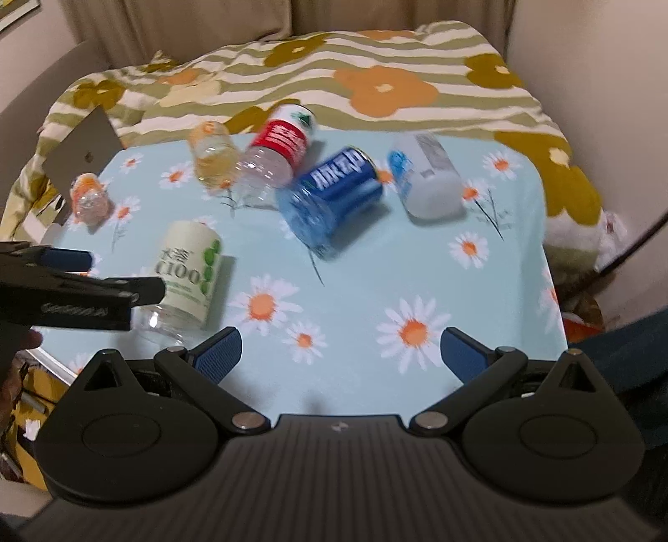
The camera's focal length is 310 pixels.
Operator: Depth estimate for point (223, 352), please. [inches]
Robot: 4
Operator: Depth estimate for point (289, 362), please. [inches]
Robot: 9
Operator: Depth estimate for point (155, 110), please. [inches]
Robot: 35
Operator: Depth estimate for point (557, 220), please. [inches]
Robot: 15
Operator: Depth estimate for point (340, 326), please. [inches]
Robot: 10
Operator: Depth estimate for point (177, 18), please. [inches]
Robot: 42
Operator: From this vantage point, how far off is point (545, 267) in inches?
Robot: 8
